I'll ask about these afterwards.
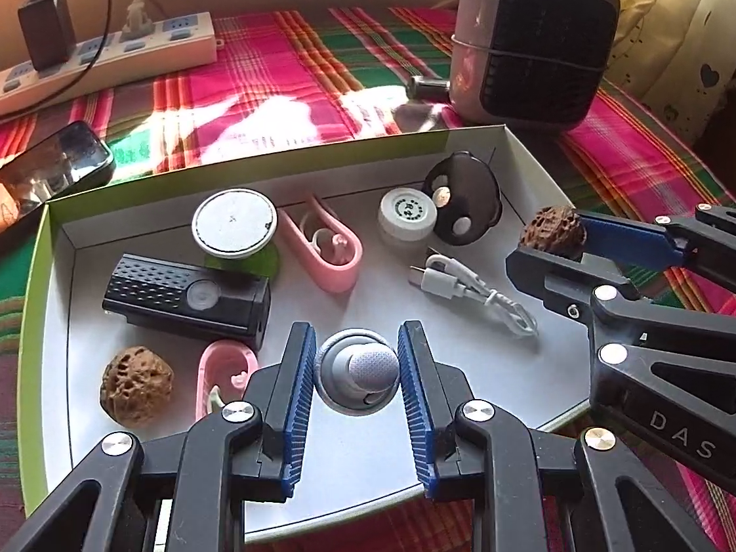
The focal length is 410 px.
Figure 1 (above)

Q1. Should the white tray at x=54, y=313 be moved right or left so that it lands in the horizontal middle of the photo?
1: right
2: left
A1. 1

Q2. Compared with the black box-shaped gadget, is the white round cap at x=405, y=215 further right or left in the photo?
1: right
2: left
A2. 1

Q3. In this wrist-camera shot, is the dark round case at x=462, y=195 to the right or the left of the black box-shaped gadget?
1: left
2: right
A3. 2

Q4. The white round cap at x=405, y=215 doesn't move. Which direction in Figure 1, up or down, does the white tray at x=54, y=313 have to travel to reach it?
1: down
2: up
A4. 2

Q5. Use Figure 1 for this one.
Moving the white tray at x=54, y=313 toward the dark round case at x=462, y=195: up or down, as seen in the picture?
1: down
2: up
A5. 2

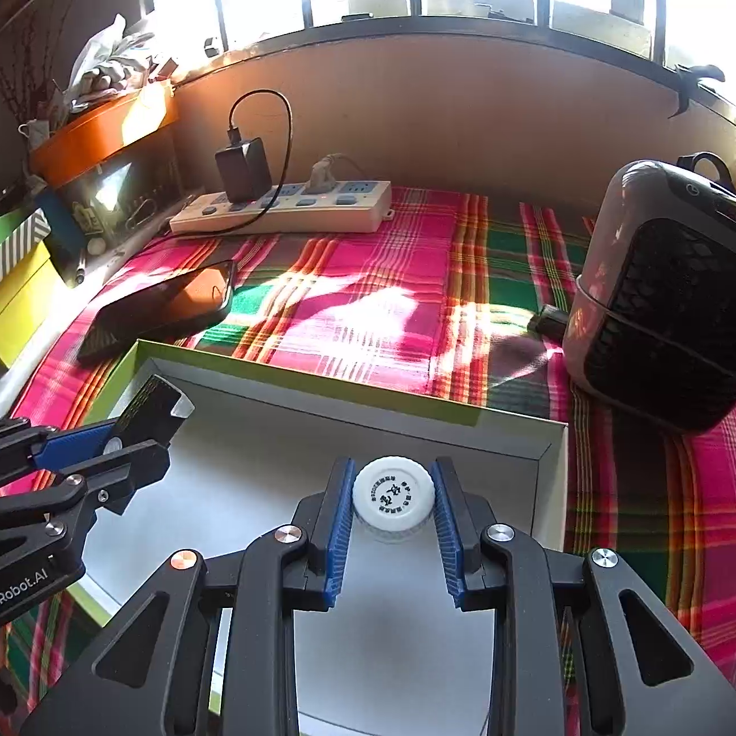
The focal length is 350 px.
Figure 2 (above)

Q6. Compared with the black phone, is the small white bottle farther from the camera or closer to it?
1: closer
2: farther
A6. 1

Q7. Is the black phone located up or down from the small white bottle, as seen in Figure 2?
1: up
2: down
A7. 1

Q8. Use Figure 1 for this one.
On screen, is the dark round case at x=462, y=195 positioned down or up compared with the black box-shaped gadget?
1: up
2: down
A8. 1

